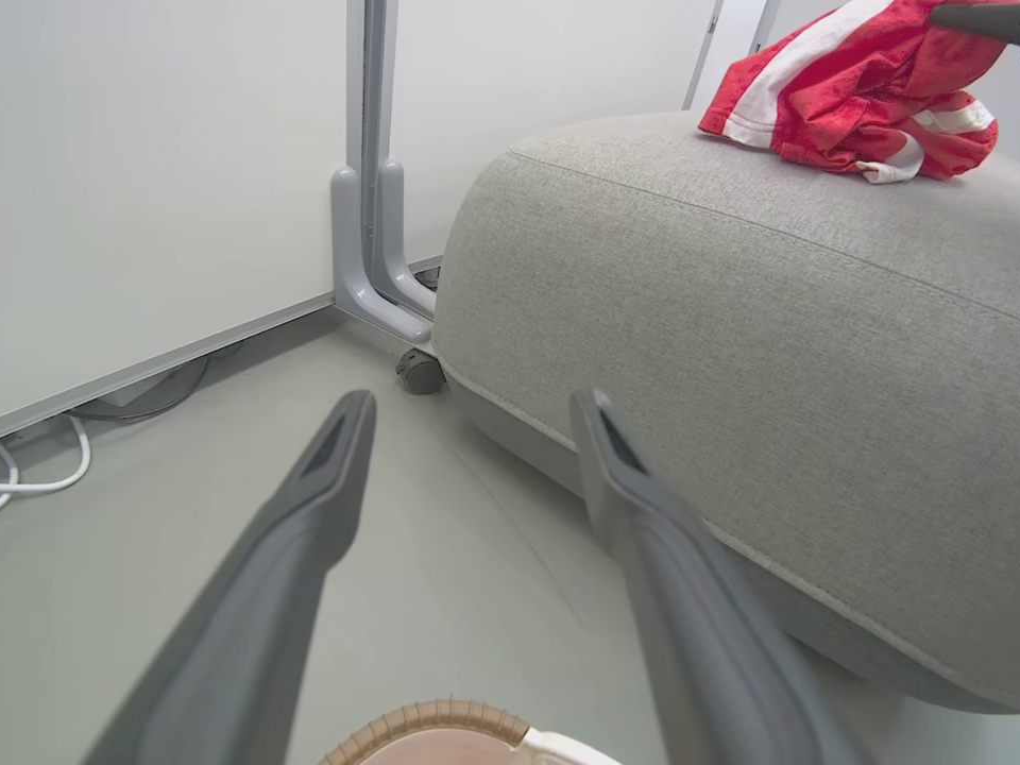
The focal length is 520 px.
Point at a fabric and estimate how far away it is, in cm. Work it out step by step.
Pixel: (845, 99)
Edge pixels: (717, 91), (963, 91)
Span in the image = 963 − 717 = 246 px
Real span ≈ 16.9 cm
Depth = focal length × real span ÷ span in the image = 520 × 16.9 ÷ 246 = 35.7 cm
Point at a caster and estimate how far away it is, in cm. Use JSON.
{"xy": [420, 368], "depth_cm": 65.8}
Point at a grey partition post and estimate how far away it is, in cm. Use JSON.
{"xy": [358, 299], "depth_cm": 70.0}
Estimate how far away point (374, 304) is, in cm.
69.8
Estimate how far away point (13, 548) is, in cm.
42.5
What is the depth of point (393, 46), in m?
0.60
